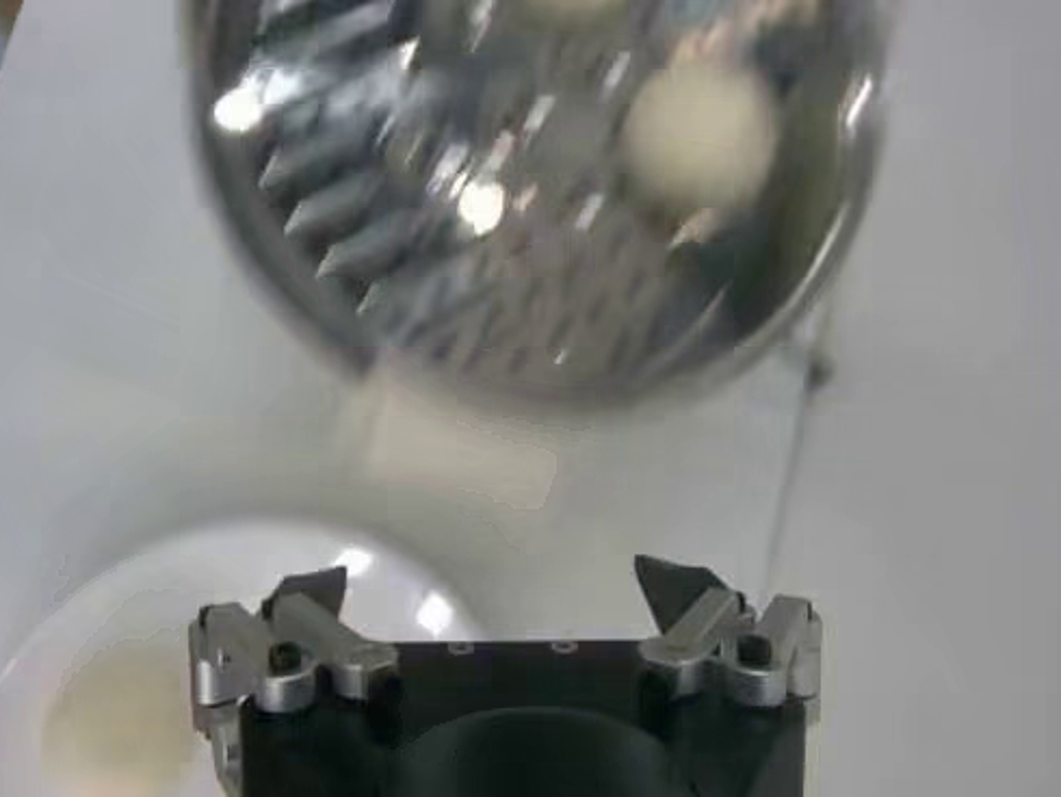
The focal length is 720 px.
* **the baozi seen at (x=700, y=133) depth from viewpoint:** 13.4 inches
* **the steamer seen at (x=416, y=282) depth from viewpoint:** 12.9 inches
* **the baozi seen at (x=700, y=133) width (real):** 2.8 inches
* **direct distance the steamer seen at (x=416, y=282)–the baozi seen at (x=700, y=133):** 6.1 inches
